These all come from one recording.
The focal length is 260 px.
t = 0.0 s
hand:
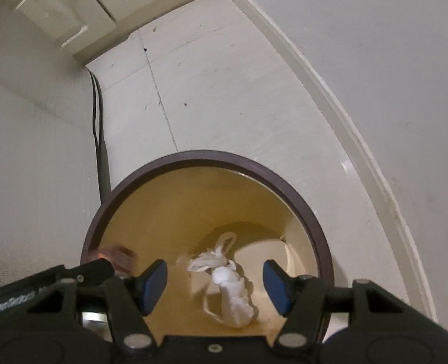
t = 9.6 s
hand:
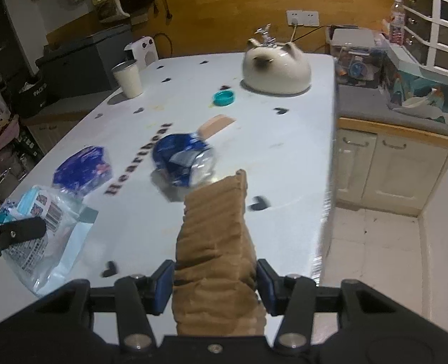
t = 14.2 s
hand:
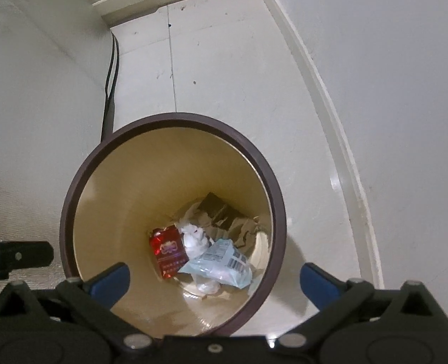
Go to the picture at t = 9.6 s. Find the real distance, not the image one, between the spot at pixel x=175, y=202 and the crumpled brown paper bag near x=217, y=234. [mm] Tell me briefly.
Roughly 283 millimetres.
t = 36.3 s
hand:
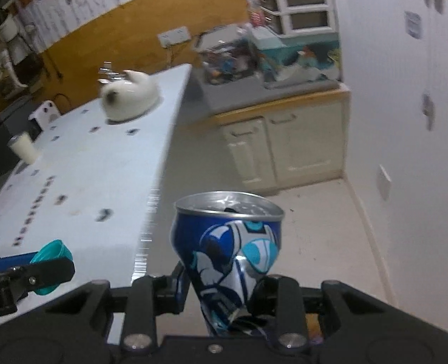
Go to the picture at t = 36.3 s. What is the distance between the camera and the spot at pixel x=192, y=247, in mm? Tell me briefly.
About 100 millimetres from the camera.
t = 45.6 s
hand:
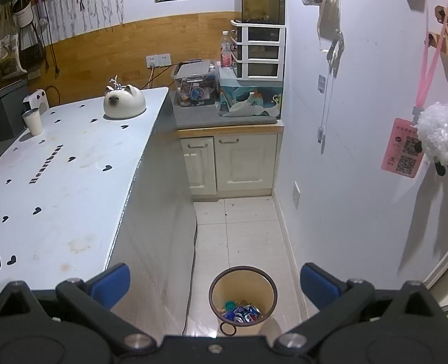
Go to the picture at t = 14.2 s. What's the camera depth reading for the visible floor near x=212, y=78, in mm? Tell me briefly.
Around 618 millimetres.
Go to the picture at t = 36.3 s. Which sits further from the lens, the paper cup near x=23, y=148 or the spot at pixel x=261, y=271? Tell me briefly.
The paper cup near x=23, y=148 sits farther back.
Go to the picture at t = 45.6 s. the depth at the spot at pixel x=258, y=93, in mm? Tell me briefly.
1311 millimetres from the camera.
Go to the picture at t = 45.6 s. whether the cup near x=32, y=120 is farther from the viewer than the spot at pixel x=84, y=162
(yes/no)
yes
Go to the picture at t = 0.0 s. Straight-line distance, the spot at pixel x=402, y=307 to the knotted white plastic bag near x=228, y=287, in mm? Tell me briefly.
Best guess: 353 millimetres.
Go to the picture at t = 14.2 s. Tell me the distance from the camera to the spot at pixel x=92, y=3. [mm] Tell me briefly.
The camera is 642 millimetres from the spot at pixel x=92, y=3.
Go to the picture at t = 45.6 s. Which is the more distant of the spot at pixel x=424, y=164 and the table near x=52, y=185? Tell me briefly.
The table near x=52, y=185 is the more distant one.
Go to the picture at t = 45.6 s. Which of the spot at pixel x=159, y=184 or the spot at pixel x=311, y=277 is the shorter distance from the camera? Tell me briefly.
The spot at pixel x=311, y=277 is closer to the camera.
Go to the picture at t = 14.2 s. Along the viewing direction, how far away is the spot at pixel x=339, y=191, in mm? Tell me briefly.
Approximately 488 millimetres.
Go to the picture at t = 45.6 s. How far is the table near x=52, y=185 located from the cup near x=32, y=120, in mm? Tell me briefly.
Best guess: 498 millimetres.
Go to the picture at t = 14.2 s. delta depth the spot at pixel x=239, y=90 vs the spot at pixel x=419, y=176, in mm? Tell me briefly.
349 millimetres more distance.
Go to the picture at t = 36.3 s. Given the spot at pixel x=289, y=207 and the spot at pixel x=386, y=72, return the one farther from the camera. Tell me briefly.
Probably the spot at pixel x=289, y=207.
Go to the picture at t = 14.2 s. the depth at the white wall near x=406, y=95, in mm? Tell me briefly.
Maybe 235 millimetres.
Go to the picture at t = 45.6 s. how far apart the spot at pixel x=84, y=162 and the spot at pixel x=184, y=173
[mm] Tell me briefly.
Roughly 658 millimetres.
